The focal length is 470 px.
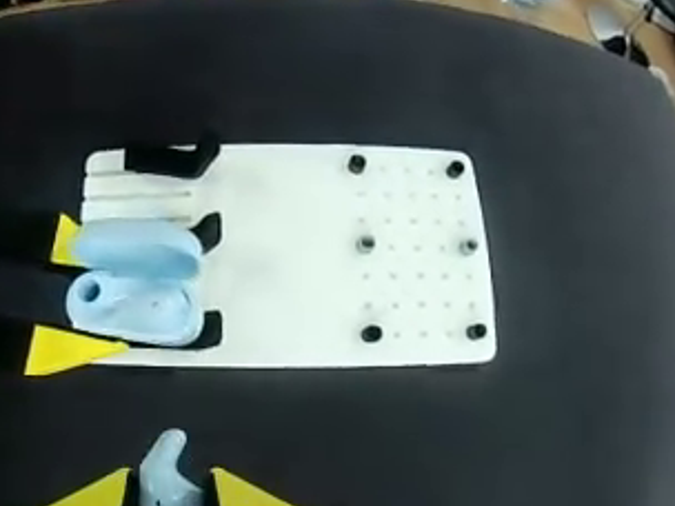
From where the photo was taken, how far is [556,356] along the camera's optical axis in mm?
342

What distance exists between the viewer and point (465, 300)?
1.091 ft

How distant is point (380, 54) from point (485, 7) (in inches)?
55.85

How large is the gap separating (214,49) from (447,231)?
0.237m

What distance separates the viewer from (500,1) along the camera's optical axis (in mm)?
1533

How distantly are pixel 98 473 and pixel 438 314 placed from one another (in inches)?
10.08

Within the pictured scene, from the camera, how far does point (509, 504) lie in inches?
11.90

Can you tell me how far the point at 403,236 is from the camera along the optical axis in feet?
1.105

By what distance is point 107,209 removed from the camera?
11.86 inches

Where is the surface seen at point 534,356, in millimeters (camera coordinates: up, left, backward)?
(-72, -157, -337)

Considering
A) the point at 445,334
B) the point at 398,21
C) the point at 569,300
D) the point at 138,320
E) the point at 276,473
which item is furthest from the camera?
the point at 398,21

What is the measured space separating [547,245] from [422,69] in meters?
0.180

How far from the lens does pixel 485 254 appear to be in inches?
13.64

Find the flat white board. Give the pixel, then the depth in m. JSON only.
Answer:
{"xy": [391, 289], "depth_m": 0.324}

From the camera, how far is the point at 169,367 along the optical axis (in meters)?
0.283

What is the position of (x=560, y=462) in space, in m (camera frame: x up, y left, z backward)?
(-0.152, -0.191, -0.319)

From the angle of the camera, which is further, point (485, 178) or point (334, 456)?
point (485, 178)

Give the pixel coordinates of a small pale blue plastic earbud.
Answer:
(165,464)

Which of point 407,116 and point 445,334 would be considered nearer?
point 445,334
